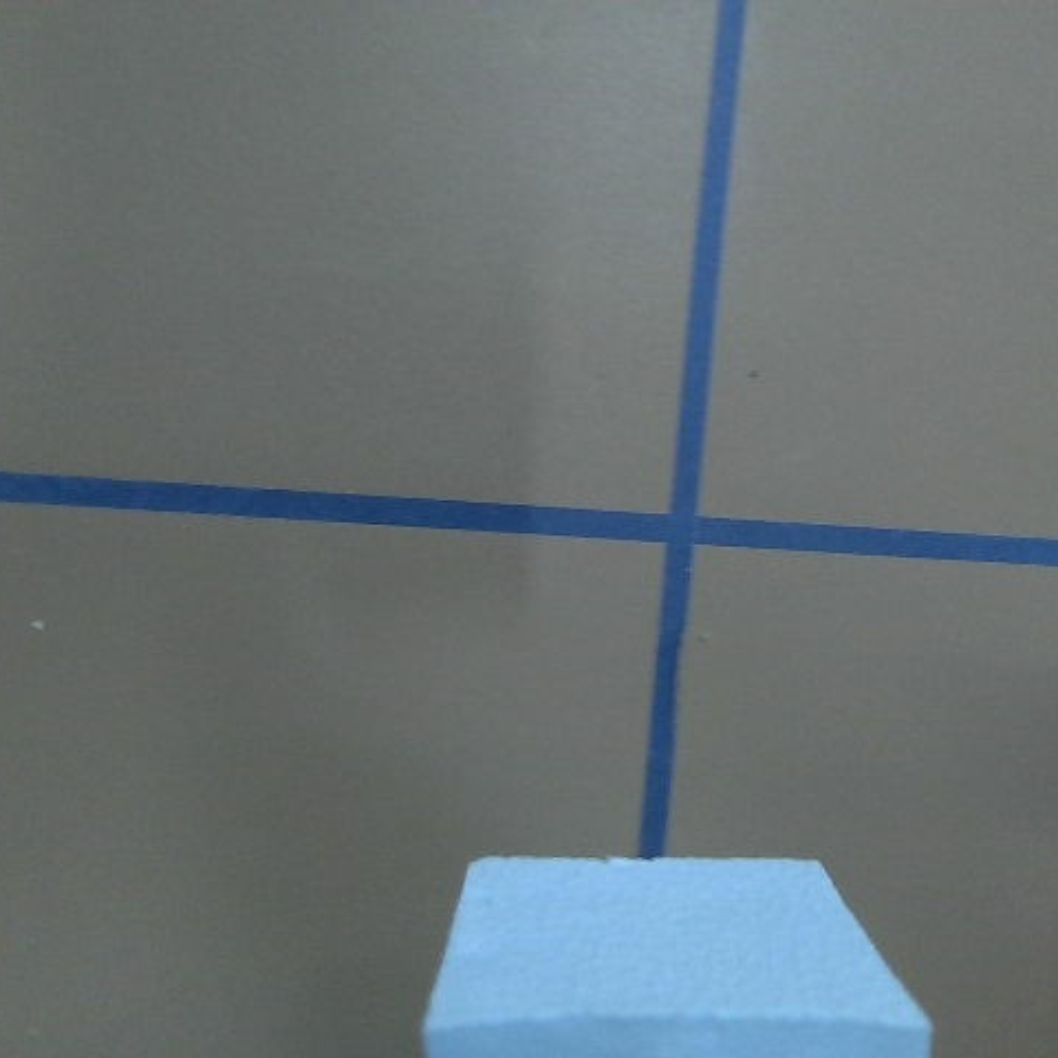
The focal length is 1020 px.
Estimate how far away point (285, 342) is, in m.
0.345
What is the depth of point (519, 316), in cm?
35.3
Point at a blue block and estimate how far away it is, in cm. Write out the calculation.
Position in the image: (578, 957)
Edges: (446, 957), (880, 957)
Apparent span = 880 - 446 = 434 px
Real span ≈ 5.4 cm
Distance from the camera = focal length * real span / apparent span = 1020 * 5.4 / 434 = 12.7 cm
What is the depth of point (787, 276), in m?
0.364
